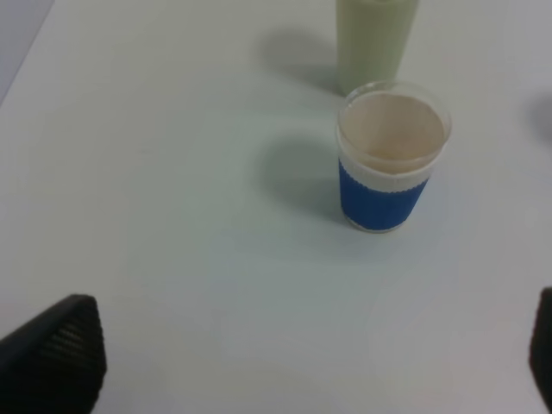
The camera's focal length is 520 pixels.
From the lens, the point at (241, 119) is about 48.8 centimeters away.
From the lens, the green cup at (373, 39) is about 42.3 centimeters away.
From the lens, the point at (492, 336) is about 11.8 centimeters away.
